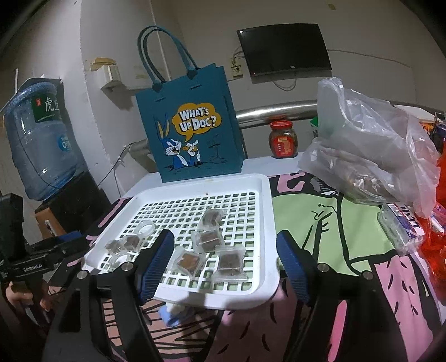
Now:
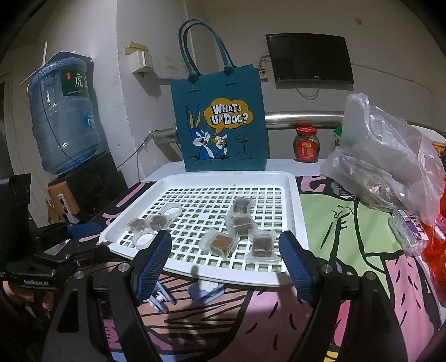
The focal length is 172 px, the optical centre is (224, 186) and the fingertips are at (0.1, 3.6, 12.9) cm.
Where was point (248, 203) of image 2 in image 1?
[217, 215]
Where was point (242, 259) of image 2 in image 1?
[210, 278]
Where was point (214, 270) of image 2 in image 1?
[183, 290]
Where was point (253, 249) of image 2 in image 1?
[219, 268]
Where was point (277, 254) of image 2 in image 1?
[247, 270]
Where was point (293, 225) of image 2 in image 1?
[264, 236]
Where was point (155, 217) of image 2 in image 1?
[129, 237]
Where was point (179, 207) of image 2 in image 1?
[153, 224]
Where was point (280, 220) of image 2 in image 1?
[252, 230]
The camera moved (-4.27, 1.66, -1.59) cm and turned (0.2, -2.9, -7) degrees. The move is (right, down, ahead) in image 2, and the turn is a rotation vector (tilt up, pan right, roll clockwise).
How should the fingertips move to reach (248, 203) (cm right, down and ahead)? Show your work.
In image 1: (217, 215)
Lens distortion: small
Without the rotation = (217, 215) rotated by (-0.2, 2.9, 7) degrees = (222, 215)
Shift in x = 222 - 248 = -26 px
Pixels from centre = 222 - 224 = -2 px
Depth = (focal length × move right - pixels from centre × move ahead) / shift = (172 × (-4.27) - (-2) × (-1.59)) / (-26) = (-734.44 - 3.18) / (-26) = -737.62 / (-26) = 28.4 cm
Right of the camera ≈ 4.1 cm
Down from the camera ≈ 2.8 cm
Offset = (right, down, depth) - fingertips = (4.1, 2.8, 28.4) - (0.1, 3.6, 12.9) = (4.0, -0.8, 15.5) cm
Would closing now pinch that exact spot? no
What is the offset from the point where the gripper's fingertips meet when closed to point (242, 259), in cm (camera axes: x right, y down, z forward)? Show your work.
In image 1: (210, 278)
Lens distortion: too large to triangulate
Depth by eye ≈ 20.1 cm
Right of the camera ≈ 2.3 cm
Down from the camera ≈ 9.2 cm
Offset = (right, down, depth) - fingertips = (2.3, 9.2, 20.1) - (0.1, 3.6, 12.9) = (2.2, 5.6, 7.2) cm
Would closing now pinch that exact spot? no
